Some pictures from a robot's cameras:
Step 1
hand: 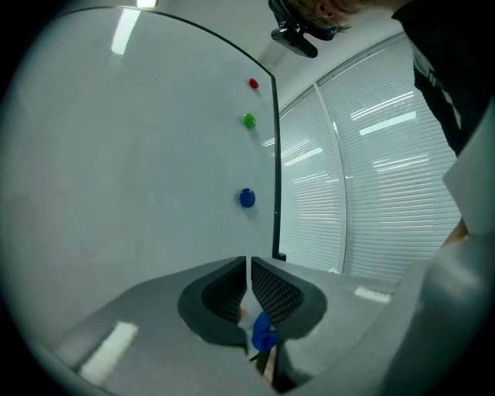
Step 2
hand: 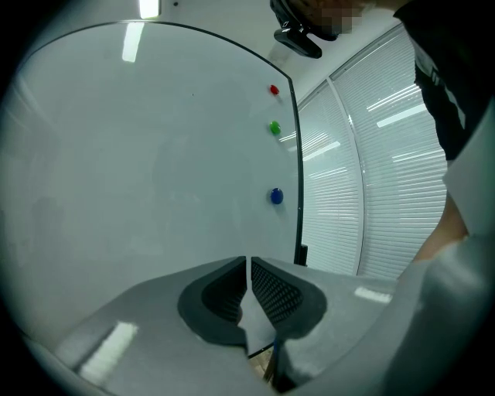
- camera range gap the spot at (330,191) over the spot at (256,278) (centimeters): 63.0
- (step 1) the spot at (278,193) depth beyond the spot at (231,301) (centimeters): 14.0
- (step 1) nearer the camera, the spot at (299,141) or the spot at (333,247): spot at (333,247)
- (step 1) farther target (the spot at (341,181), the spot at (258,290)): spot at (341,181)
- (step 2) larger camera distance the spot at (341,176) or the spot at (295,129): spot at (341,176)
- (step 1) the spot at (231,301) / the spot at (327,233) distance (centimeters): 75.9
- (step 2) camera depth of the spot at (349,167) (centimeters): 60.1
